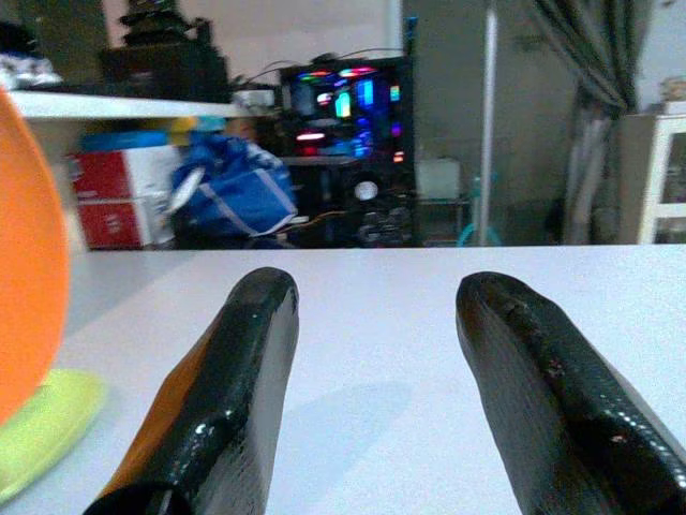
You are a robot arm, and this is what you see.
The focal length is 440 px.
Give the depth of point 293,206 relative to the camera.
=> 0.945 meters.
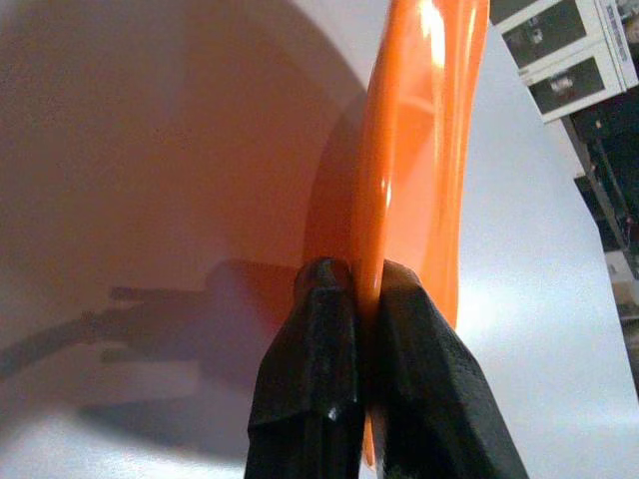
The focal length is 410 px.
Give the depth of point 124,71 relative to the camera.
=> 0.119 meters.
